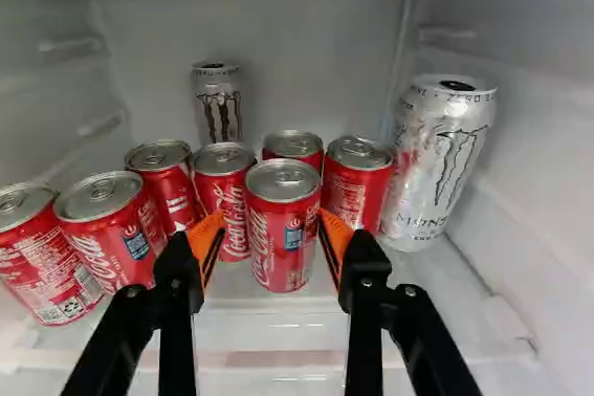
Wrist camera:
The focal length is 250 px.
Compute the depth of the tall white can near (439, 159) in camera coordinates. I need it in cm. Format: JSON
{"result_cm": 18.9}
Tell me if the red can near (282, 243) would slide into a 6.4cm opening without touching the sides. Format: JSON
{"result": true}
I'm curious how long the red can near (282, 243) is. I need it in cm. Format: JSON
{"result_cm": 10.4}
Between the tall white can near (439, 159) and the red can near (282, 243), how far is it? I need it in cm. Format: JSON
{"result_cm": 13.4}
What depth does the camera see the red can near (282, 243) at? I need it in cm. Format: JSON
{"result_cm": 17.7}
